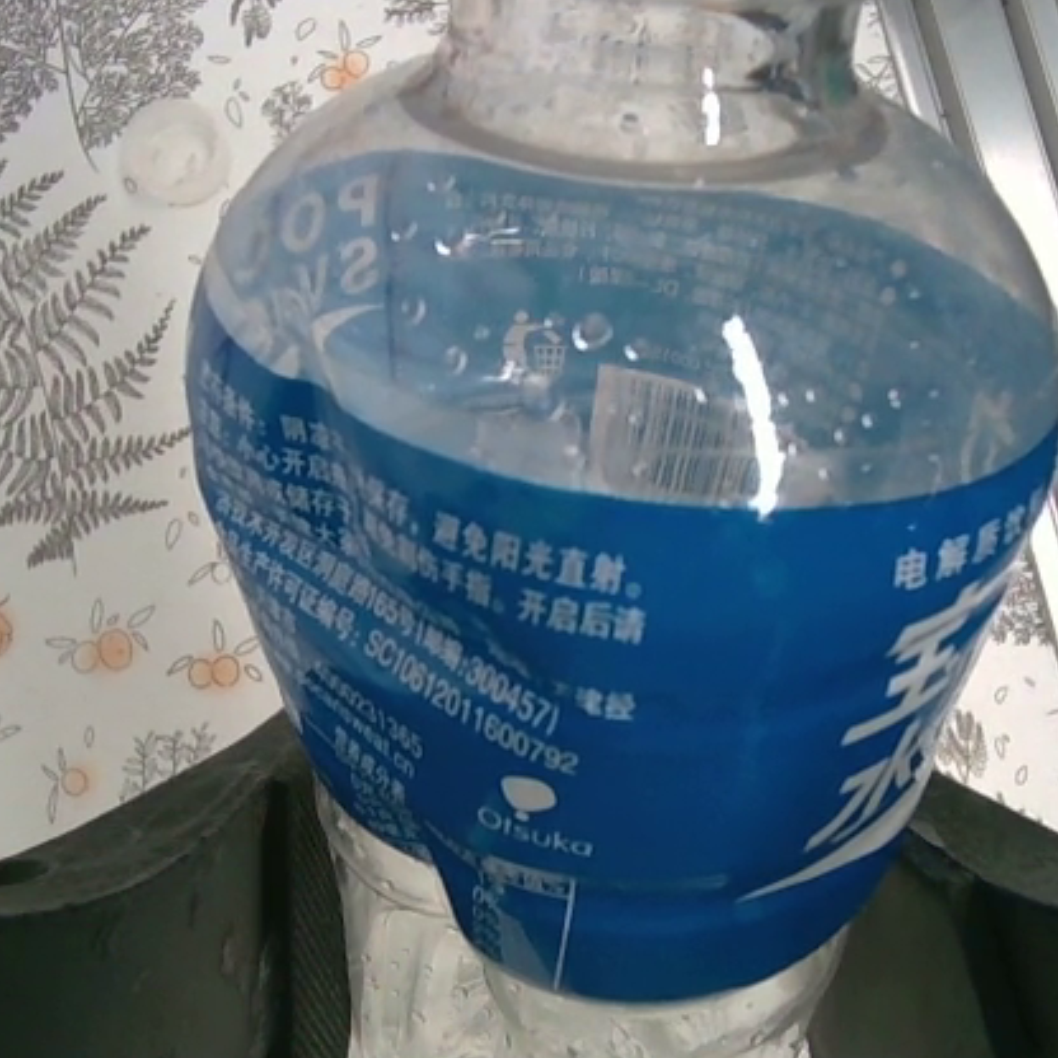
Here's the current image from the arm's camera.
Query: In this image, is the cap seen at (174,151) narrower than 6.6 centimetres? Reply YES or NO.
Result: YES
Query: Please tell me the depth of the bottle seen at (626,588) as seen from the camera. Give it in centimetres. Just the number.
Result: 5.8
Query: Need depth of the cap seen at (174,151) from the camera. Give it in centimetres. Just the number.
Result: 33.9
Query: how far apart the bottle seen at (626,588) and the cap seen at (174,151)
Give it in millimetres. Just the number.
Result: 345
